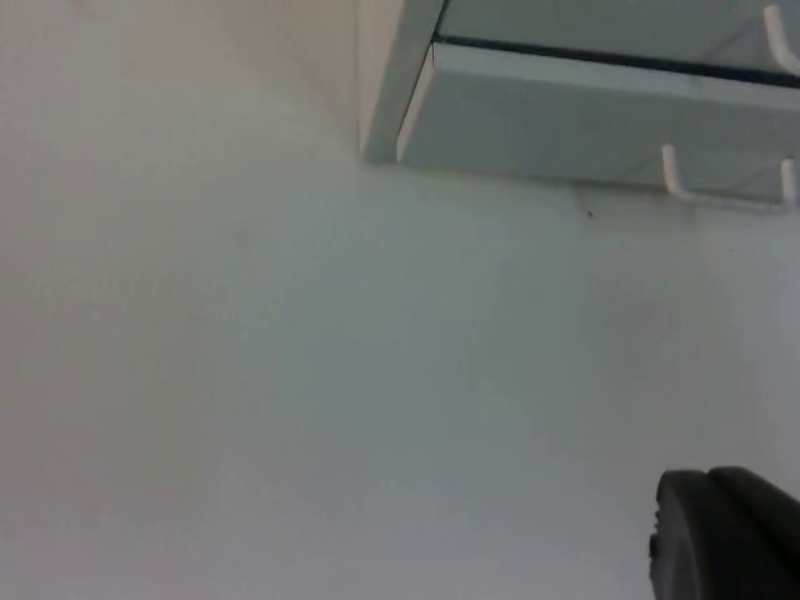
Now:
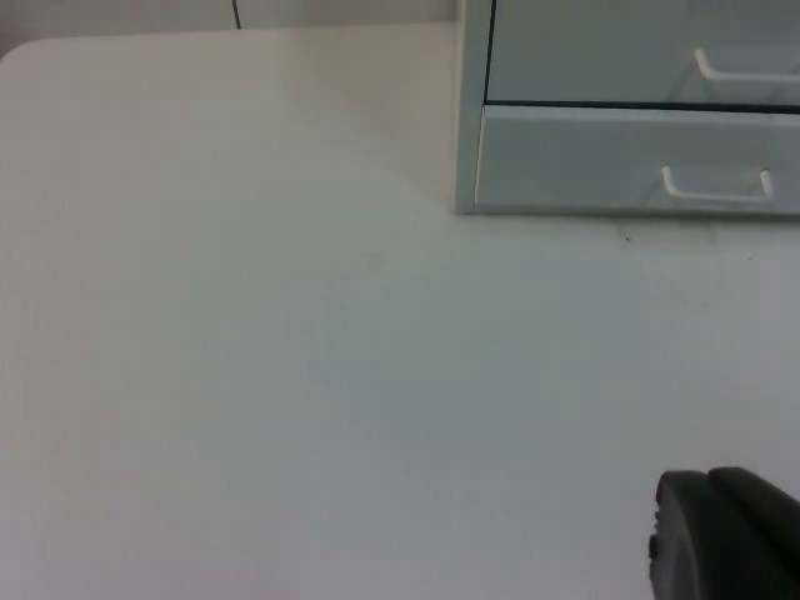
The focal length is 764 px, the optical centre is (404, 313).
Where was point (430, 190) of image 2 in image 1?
[330, 114]
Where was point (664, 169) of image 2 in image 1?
[665, 149]
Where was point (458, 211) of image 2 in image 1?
[369, 159]
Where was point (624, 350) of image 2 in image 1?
[578, 404]
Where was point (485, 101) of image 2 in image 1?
[436, 36]
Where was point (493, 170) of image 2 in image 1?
[430, 122]
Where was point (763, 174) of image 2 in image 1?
[784, 164]
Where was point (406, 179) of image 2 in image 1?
[295, 89]
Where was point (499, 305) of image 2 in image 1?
[423, 327]
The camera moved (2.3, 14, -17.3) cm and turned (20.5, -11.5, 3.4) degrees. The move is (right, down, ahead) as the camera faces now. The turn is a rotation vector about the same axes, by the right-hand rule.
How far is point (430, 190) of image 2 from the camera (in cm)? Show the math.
In image 1: (330, 114)
Lens distortion: small
Corrected for the turn = (330, 114) rotated by (-20.5, 11.5, -3.4) degrees = (482, 393)
Shift in y = 393 - 190 = 203 px
Pixels from centre = 393 - 313 = 80 px
Depth = (focal length * move down - pixels from centre * move ahead) / shift = (764 * 14 - 80 * (-17.3)) / 203 = (10696 - (-1384)) / 203 = 12080 / 203 = 59.5 cm
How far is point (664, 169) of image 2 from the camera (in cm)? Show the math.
In image 1: (665, 149)
Lens distortion: small
Corrected for the turn = (665, 149) rotated by (-20.5, 11.5, -3.4) degrees = (844, 403)
Shift in y = 403 - 169 = 234 px
Pixels from centre = 403 - 313 = 90 px
Depth = (focal length * move down - pixels from centre * move ahead) / shift = (764 * 14 - 90 * (-17.3)) / 234 = (10696 - (-1557)) / 234 = 12253 / 234 = 52.4 cm
